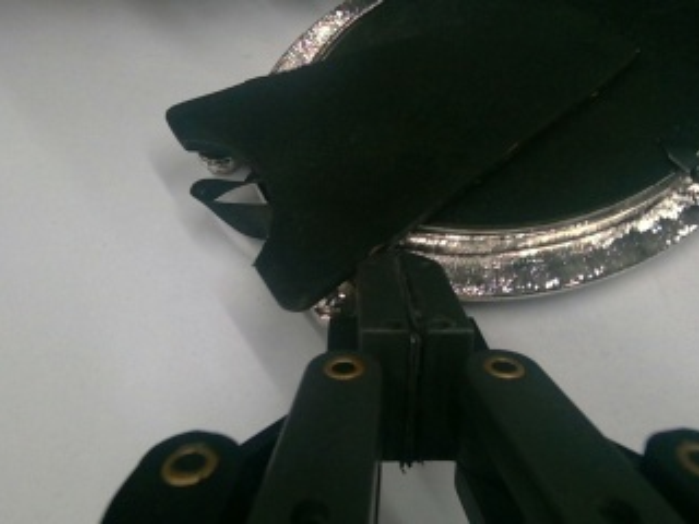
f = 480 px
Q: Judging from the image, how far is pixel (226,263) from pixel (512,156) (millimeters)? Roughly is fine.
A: Approx. 80 millimetres.
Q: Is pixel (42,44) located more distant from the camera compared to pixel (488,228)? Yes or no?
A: Yes.
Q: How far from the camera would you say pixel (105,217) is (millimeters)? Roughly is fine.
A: Approx. 128 millimetres.
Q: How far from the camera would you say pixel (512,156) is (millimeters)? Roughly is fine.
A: Approx. 125 millimetres.
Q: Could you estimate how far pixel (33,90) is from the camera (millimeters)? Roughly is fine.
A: Approx. 150 millimetres.
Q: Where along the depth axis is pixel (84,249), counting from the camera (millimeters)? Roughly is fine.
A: Approx. 123 millimetres.
